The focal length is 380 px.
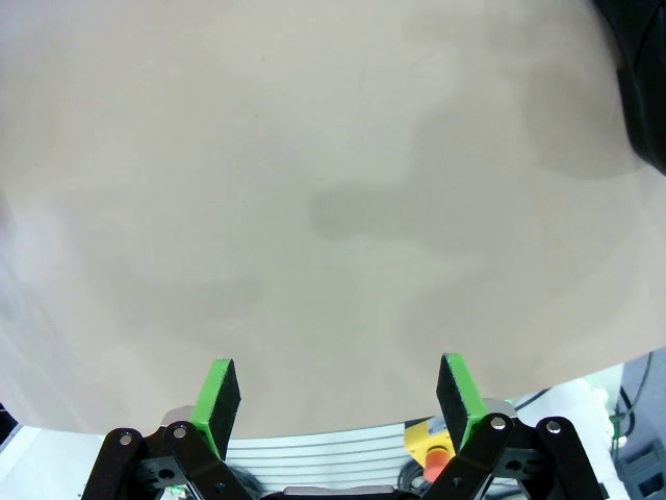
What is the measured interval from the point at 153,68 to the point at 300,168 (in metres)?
0.137

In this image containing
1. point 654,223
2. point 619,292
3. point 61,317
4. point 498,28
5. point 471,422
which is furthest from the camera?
point 61,317

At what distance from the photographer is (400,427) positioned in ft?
1.758

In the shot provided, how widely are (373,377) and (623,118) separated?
294mm

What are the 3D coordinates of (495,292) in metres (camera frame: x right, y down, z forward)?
(0.124, 0.026, 0.270)

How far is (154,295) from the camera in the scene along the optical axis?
320 mm

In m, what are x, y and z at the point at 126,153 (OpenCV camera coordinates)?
(-0.166, -0.084, 0.264)

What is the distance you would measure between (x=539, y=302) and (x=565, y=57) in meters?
0.185

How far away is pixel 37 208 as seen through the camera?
0.989 ft

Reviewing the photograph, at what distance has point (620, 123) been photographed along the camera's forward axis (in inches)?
7.85

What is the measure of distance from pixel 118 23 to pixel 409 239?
0.281 m

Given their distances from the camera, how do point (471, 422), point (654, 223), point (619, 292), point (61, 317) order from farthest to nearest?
point (61, 317) → point (619, 292) → point (654, 223) → point (471, 422)

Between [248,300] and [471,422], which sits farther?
[248,300]

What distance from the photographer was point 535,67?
0.649ft

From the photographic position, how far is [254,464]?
2.104 ft

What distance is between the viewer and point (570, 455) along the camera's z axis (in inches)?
2.93

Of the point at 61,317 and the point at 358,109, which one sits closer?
the point at 358,109

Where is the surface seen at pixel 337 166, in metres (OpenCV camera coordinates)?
(0.003, -0.061, 0.248)

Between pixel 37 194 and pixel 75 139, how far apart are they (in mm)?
88

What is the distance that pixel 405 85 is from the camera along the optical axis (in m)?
0.219

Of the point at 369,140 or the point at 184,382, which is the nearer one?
the point at 369,140

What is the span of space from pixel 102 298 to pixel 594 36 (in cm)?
48.0

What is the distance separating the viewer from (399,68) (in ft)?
0.703
